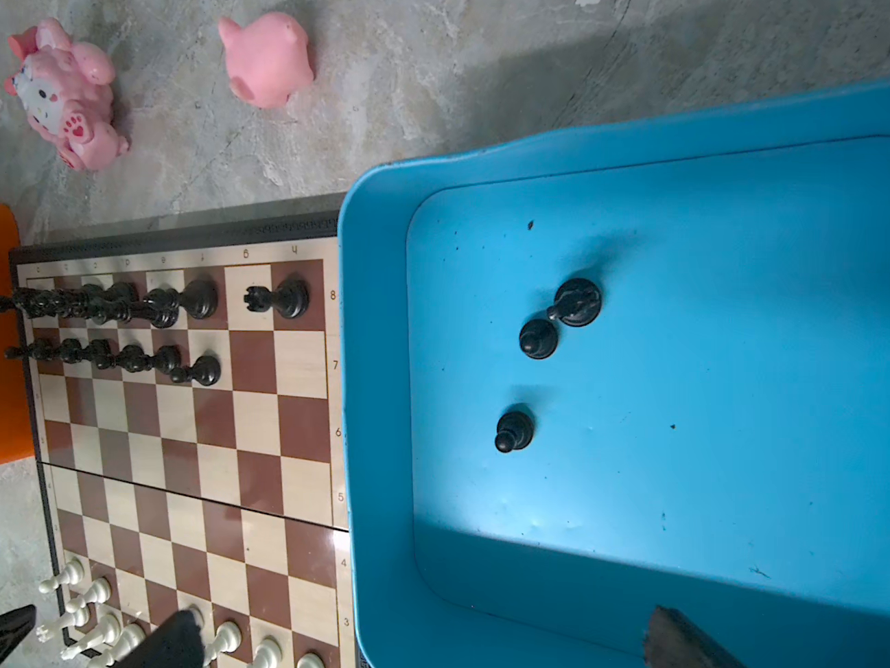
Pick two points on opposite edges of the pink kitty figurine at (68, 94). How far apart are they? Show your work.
Actual size ~ 5.8 cm
Endpoints: (28, 122), (113, 63)
Apparent size = sqrt((113 - 28)**2 + (122 - 63)**2) = 103 px
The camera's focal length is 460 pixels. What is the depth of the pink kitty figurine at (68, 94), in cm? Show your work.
Distance = focal length * actual size / apparent size = 460 * 5.8 / 103 = 25.9 cm
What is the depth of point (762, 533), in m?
0.169
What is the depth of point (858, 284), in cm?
14.9
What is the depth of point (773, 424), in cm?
16.3
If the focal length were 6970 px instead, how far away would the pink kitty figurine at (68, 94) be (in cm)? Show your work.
Distance = focal length * actual size / apparent size = 6970 * 5.8 / 103 = 392.5 cm
